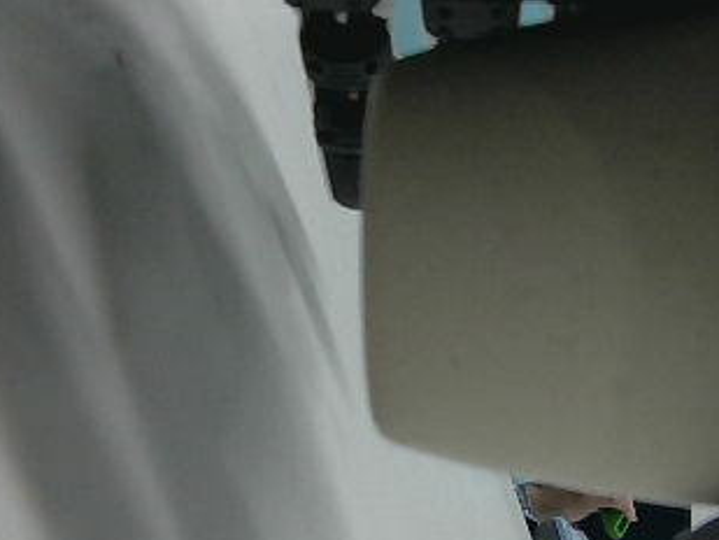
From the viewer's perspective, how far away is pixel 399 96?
0.378 ft

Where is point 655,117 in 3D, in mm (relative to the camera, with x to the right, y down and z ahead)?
(28, -15, 101)

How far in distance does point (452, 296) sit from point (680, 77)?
0.102 feet

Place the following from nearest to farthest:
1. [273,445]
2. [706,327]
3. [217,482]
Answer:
[706,327], [217,482], [273,445]

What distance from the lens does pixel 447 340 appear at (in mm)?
109

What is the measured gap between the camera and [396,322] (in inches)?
4.39

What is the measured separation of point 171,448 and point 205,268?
46mm

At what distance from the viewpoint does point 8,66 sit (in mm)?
132

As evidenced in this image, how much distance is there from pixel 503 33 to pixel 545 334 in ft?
0.115

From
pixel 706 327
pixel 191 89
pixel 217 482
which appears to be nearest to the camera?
pixel 706 327

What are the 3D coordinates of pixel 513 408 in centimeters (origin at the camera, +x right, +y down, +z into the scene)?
(1.6, 1.4, 10.9)

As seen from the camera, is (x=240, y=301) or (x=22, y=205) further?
(x=240, y=301)

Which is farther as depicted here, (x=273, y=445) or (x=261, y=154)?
(x=261, y=154)

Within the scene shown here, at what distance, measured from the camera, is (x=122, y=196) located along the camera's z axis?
155 millimetres

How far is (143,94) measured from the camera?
181mm

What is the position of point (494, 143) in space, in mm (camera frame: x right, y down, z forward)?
(14, -13, 108)

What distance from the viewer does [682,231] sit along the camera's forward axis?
0.322 feet

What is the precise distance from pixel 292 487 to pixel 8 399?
0.088 m

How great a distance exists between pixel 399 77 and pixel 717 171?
3.7 centimetres

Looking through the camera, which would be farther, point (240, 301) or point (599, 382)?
point (240, 301)

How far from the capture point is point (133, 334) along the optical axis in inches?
5.61

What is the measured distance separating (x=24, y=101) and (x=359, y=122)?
5.2cm

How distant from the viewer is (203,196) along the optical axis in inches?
7.66
